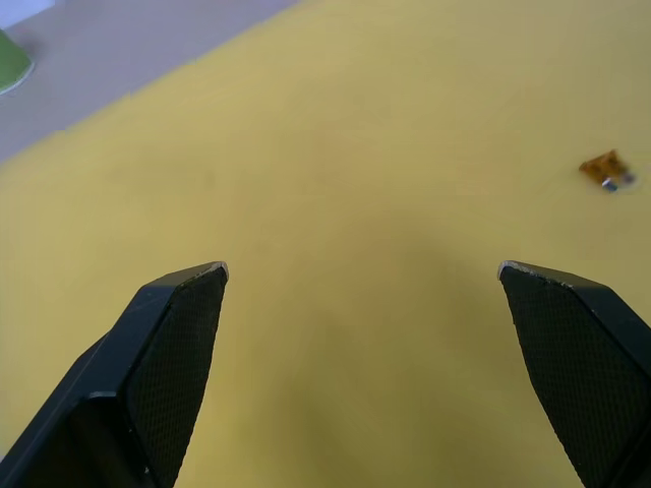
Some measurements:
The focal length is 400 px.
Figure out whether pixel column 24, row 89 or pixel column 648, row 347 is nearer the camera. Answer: pixel column 648, row 347
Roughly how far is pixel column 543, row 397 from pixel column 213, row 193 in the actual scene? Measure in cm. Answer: 17.4
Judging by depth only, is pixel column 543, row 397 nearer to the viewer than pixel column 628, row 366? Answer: No
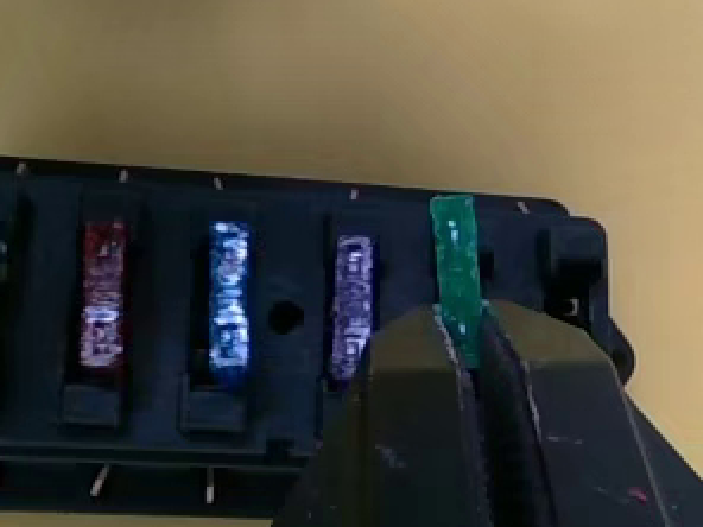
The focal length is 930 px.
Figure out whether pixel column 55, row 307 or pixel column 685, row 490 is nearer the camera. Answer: pixel column 685, row 490
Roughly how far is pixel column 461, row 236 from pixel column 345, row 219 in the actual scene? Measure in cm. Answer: 2.3
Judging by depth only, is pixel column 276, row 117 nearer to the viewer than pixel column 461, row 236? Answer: No
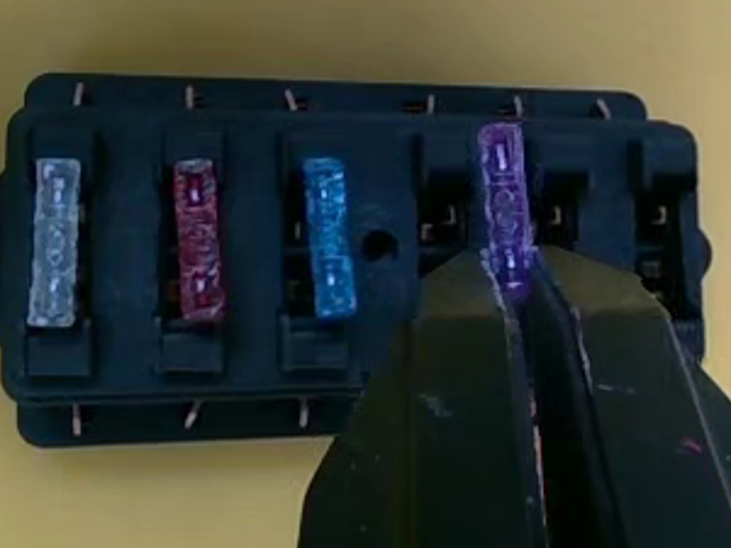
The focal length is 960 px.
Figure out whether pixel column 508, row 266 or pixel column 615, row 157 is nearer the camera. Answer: pixel column 508, row 266
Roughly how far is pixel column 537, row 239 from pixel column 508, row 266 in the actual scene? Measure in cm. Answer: 2.9
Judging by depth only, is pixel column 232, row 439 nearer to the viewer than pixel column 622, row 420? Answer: No
